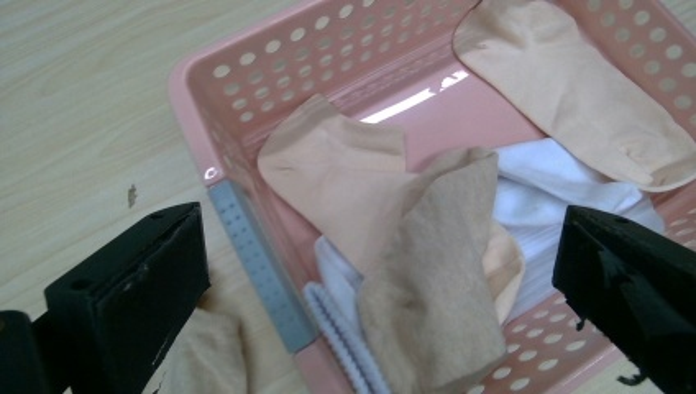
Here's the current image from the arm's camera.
What depth would a depth sensor at the camera report for the pink basket located at (x=248, y=91), in cm? Just the number. (Use "None" if it's out of view.)
=> 21.2
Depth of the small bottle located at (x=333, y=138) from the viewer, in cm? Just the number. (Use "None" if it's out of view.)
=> None
i need the depth for the point at (x=281, y=138)
Use cm. Just the number.
=> 24.3
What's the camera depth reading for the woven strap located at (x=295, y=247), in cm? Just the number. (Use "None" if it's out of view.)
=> None
From the camera, how far is the point at (x=342, y=281), in cm? Just the number.
=> 19.8
